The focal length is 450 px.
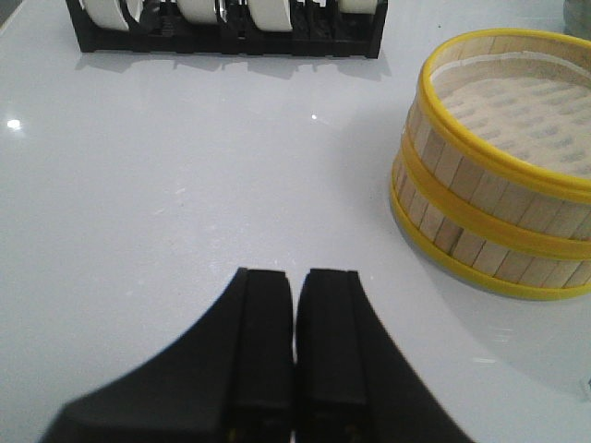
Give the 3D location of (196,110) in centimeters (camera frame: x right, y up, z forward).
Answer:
(-11.7, 10.6, 53.0)

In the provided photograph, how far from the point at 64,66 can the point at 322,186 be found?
14.78 inches

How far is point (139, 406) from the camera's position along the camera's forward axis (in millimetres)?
65

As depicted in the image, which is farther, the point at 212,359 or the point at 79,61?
the point at 79,61

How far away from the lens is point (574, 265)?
1.122ft

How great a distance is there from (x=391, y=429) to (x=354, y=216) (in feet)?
1.199

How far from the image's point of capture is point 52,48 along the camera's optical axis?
1.987 feet

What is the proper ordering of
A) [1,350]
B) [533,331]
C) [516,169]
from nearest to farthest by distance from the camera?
1. [516,169]
2. [1,350]
3. [533,331]

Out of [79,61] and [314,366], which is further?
[79,61]

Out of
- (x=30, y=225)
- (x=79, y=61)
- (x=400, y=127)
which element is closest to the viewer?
(x=30, y=225)

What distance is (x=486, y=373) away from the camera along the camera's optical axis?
0.331 metres

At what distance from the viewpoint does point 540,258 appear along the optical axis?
340 mm

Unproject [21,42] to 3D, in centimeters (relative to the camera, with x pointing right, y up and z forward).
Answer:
(-36.8, 21.2, 61.1)

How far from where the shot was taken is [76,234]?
15.48 inches

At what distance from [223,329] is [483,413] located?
293 mm

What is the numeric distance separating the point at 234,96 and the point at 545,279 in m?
0.384

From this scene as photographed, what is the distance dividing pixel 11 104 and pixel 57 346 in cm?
32.4

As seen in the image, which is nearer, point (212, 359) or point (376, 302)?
point (212, 359)

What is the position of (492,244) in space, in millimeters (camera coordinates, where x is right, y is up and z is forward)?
(150, -33, 347)

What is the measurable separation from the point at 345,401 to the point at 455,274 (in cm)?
34.2

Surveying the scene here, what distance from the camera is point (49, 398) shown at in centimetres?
30.3

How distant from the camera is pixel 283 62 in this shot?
615mm

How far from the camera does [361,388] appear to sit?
0.248 feet
